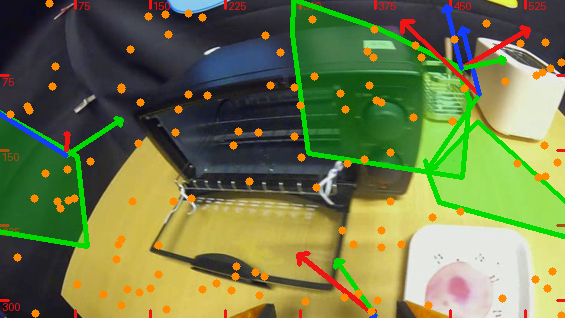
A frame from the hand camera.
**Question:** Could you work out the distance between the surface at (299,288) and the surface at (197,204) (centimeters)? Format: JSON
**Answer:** {"estimate_cm": 24.4}

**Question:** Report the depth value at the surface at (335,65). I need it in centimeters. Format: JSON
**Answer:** {"estimate_cm": 20.6}

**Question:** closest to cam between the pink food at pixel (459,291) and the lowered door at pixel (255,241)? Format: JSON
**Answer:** {"estimate": "pink food"}

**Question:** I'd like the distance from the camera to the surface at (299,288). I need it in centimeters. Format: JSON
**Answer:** {"estimate_cm": 24.5}

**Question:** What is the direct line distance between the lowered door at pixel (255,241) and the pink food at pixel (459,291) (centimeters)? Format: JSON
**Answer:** {"estimate_cm": 25.8}

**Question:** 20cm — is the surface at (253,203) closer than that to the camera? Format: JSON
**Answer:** {"estimate": false}

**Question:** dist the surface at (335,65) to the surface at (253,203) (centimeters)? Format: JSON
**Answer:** {"estimate_cm": 25.0}

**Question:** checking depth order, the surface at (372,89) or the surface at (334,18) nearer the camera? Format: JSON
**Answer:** {"estimate": "surface at (372,89)"}

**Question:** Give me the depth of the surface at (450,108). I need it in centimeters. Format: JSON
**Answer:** {"estimate_cm": 36.7}

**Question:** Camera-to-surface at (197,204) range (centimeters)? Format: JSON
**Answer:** {"estimate_cm": 41.1}

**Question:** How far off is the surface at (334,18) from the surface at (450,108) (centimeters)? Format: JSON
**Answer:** {"estimate_cm": 46.4}

